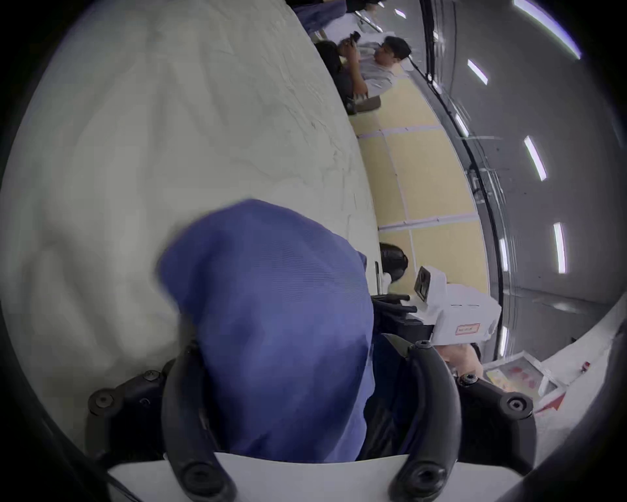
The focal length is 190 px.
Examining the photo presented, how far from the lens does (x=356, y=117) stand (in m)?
1.638

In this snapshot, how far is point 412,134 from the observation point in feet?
4.662

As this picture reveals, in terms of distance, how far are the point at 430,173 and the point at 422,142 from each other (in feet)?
1.152

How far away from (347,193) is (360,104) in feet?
4.834

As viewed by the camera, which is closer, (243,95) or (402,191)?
(243,95)

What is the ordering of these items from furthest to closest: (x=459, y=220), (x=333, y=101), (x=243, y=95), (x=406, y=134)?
(x=406, y=134) > (x=459, y=220) > (x=333, y=101) > (x=243, y=95)

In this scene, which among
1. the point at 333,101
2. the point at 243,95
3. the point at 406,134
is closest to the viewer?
the point at 243,95

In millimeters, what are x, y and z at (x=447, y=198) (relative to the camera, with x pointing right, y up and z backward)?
(1139, 454, -1283)

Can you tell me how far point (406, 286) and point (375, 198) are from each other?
0.784 m

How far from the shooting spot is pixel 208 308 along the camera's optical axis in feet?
0.202

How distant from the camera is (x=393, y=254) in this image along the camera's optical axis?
121.5cm

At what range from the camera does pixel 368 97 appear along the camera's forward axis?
102.3 centimetres

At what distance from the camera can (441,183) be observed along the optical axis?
130.8cm

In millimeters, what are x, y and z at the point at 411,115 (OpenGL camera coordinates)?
(1026, 1428, -1429)

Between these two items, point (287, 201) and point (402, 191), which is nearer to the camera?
point (287, 201)

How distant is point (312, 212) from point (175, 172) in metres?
0.142

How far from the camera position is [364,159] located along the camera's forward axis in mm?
1577

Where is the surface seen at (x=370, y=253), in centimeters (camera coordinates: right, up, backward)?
(19.1, -0.5, -60.9)

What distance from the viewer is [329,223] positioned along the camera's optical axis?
0.234m

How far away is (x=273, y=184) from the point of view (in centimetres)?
12.8

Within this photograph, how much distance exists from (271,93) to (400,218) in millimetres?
1503

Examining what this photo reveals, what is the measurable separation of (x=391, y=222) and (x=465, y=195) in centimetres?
75.2

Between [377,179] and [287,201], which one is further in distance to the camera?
[377,179]
